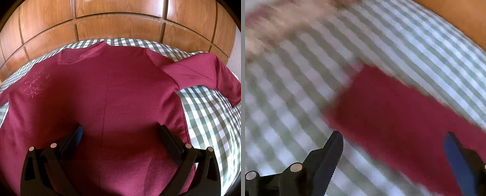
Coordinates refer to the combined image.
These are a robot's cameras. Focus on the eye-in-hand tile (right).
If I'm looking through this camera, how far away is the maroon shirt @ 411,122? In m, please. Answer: 0.195
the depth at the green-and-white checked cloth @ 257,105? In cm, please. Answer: 16.8
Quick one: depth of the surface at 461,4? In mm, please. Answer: 303
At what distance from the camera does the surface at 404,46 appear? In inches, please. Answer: 10.0
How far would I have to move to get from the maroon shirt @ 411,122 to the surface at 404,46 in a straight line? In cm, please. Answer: 12.4
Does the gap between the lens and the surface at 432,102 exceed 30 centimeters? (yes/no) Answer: no
